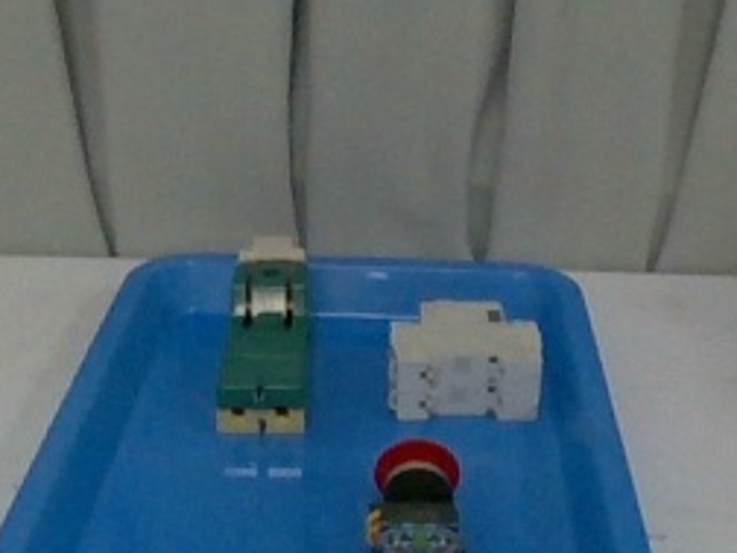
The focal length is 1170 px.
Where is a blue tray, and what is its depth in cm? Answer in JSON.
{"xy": [159, 536], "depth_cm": 51.9}
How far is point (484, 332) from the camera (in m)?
0.606
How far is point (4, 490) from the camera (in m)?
0.547
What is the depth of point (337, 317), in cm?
69.9
